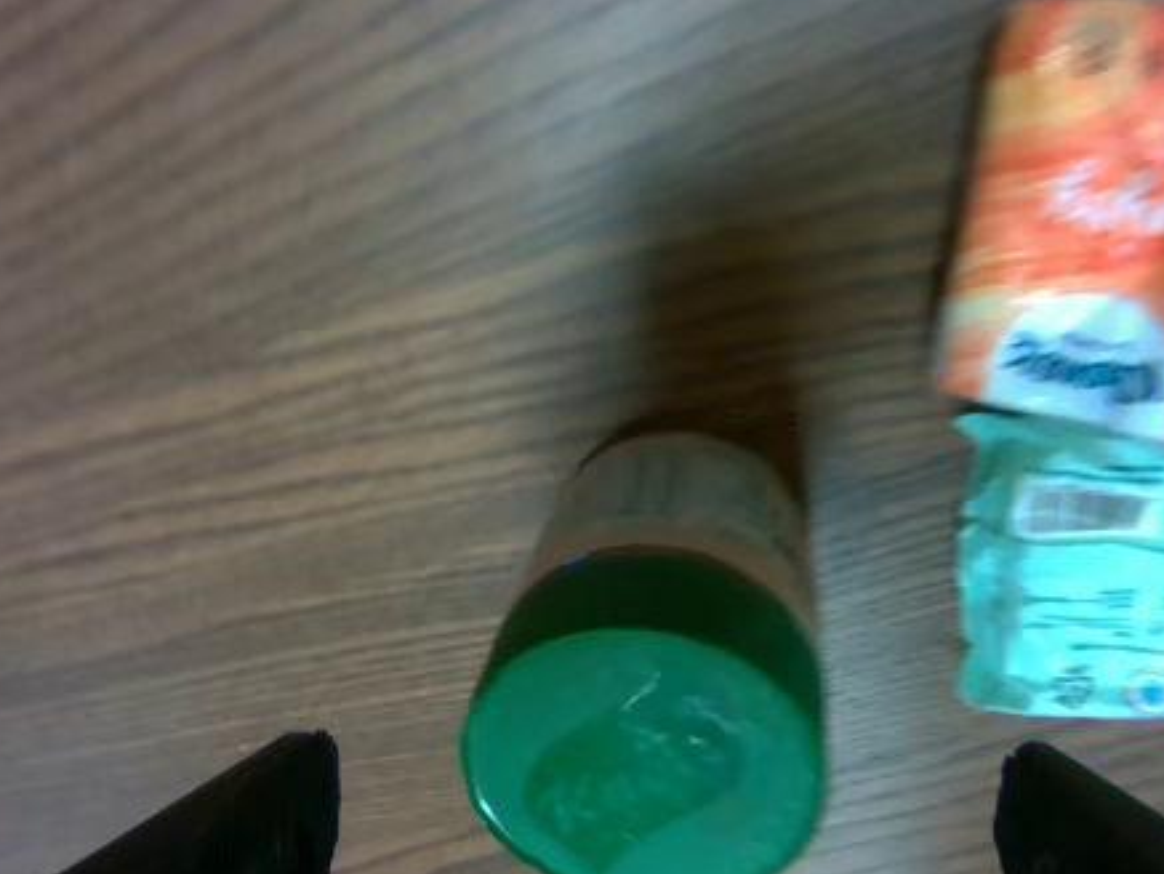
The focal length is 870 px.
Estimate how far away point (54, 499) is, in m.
0.242
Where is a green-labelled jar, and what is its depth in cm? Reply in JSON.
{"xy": [643, 731], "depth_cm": 14.5}
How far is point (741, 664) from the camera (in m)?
0.140
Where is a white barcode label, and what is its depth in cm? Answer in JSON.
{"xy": [1064, 507], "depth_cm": 19.3}
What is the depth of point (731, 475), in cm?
19.0
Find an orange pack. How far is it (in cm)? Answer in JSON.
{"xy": [1157, 107], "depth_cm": 14.5}
